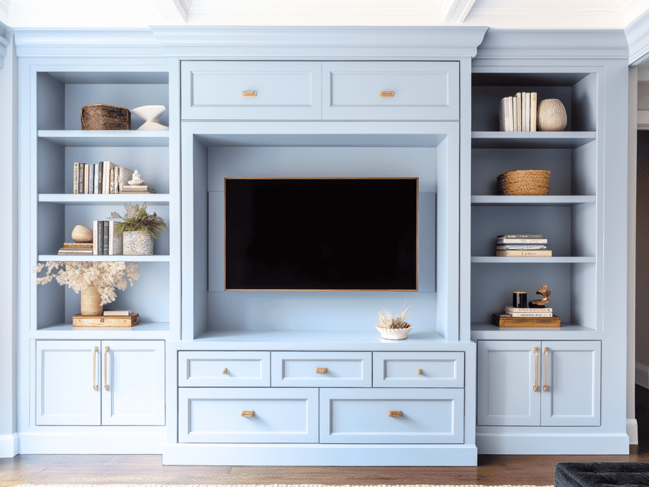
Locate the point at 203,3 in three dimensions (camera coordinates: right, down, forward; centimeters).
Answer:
(-73, -144, 268)

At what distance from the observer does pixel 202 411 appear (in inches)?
102

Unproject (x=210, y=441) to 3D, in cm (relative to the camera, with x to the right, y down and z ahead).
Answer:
(-66, 114, 259)

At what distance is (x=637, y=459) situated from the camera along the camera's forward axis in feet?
8.63

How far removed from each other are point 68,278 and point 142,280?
17.5 inches

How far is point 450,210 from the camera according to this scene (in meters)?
2.63

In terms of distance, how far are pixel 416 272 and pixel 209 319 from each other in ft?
4.67

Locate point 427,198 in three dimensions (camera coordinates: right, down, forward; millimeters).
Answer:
(686, -297, 2977)

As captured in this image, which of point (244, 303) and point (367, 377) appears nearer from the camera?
point (367, 377)

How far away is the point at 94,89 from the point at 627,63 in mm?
3392

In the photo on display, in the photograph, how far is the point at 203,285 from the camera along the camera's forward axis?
292cm

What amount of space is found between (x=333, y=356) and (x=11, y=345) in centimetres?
192

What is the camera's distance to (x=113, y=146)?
3031 millimetres

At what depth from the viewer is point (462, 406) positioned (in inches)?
102

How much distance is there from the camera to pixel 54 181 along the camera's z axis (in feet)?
9.56

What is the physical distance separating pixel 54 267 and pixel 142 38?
153cm

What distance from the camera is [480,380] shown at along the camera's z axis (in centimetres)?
269

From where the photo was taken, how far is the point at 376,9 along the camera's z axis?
9.00 ft

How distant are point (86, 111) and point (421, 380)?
2.59 meters
